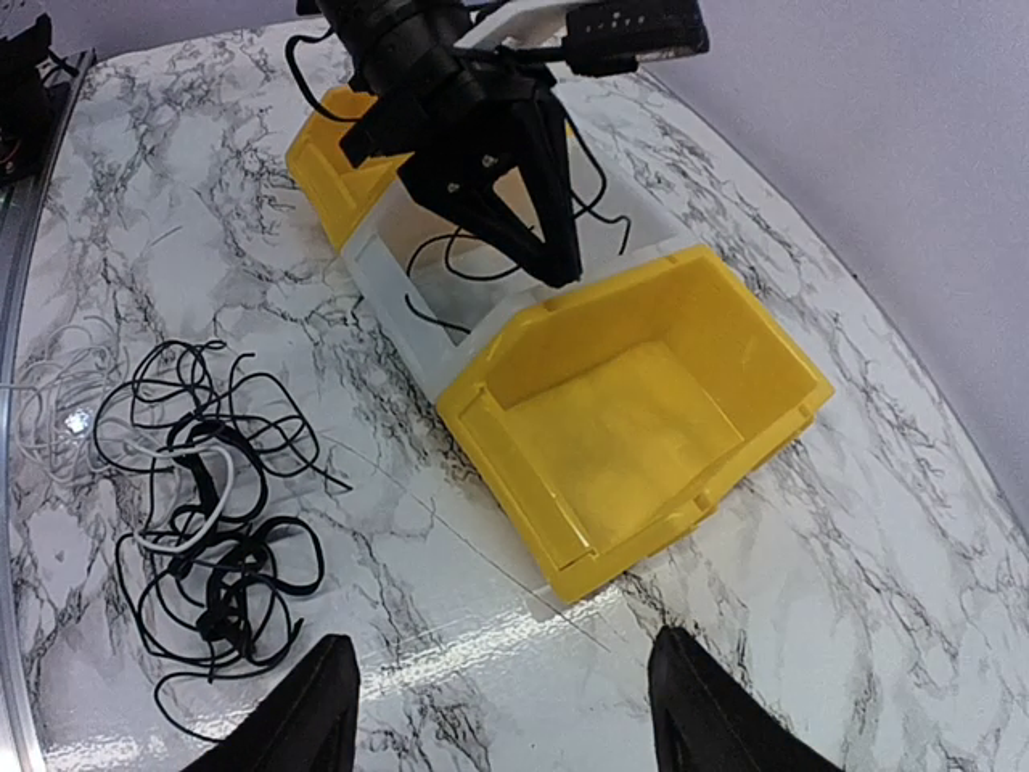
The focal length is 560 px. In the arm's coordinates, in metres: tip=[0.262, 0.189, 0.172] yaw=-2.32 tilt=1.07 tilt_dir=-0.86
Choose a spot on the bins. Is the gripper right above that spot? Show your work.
Bins: at (619, 451)
Spot straight below the gripper: (438, 695)
Error right in the picture: about 0.099 m
Error up in the picture: about 0.133 m
Picture right, in the arm's axes = (cos(yaw), sin(yaw)) = (cos(-2.32), sin(-2.32)) = (-0.681, -0.732)
Picture up, in the arm's axes = (-sin(yaw), cos(yaw)) = (0.732, -0.681)
Move = error right * picture right + error up * picture up = 0.099 * (-0.681, -0.732) + 0.133 * (0.732, -0.681) = (0.030, -0.163) m
New position = tip + move = (0.262, 0.189) + (0.030, -0.163) = (0.292, 0.026) m
Length of the move = sqrt(0.030^2 + (-0.163)^2) = 0.166 m
Lined up (within 0.02 m)? 0.166 >= 0.02, so no
